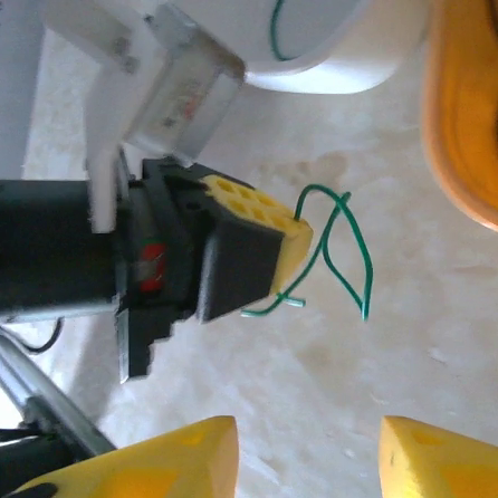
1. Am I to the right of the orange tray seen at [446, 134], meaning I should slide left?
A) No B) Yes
A)
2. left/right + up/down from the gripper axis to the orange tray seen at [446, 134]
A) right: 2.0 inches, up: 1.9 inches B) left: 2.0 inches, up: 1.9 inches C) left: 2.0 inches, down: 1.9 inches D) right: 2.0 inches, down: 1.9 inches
A)
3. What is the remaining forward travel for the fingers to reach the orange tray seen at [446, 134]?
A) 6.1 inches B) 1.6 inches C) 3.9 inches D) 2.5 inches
C)
